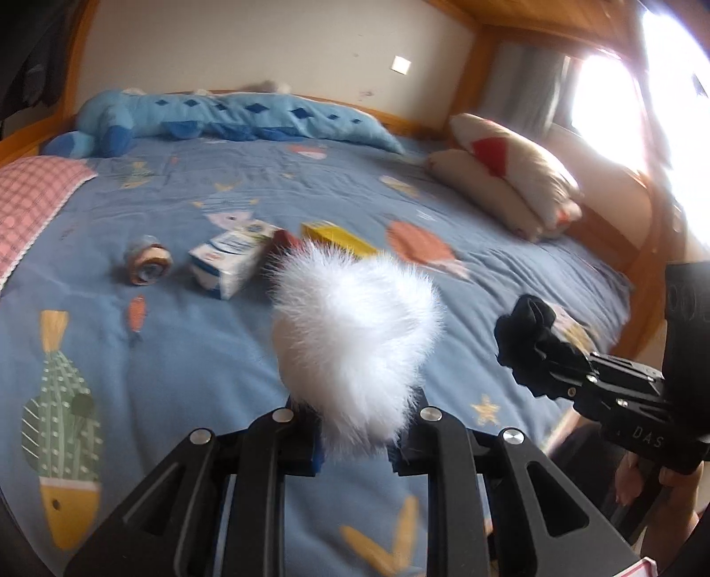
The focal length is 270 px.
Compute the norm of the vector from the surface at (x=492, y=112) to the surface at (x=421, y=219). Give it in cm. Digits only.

119.9

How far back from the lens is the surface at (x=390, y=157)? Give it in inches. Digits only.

40.5

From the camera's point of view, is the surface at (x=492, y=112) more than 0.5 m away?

Yes.

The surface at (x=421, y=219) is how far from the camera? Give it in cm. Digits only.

55.0

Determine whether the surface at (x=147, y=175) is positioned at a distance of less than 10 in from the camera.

No.

